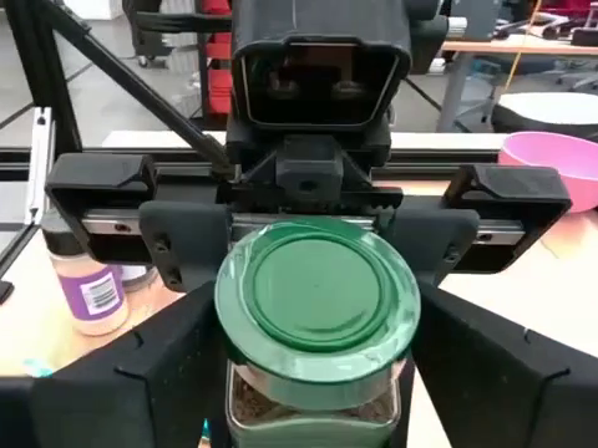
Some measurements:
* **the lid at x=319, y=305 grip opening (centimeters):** 4.4
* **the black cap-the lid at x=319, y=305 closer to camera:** lid
